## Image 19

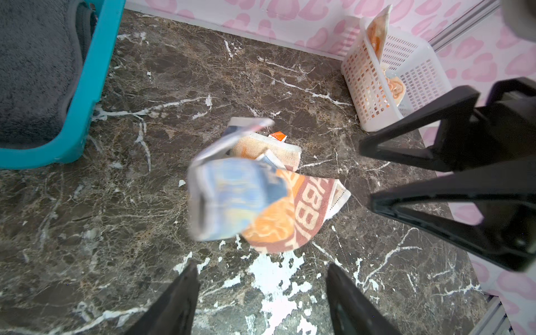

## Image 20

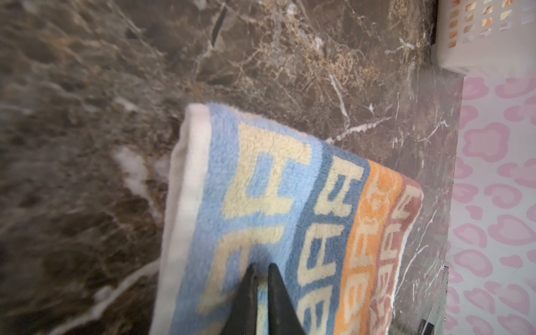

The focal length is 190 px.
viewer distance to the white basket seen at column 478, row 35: 0.212 meters
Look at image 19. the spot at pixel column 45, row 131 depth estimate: 0.197 meters
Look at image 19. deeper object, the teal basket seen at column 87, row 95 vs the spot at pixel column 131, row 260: the spot at pixel column 131, row 260
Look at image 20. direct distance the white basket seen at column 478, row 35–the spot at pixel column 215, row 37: 0.311 meters
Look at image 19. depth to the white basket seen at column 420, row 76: 0.594 meters
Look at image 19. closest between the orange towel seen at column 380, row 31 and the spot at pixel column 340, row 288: the spot at pixel column 340, row 288
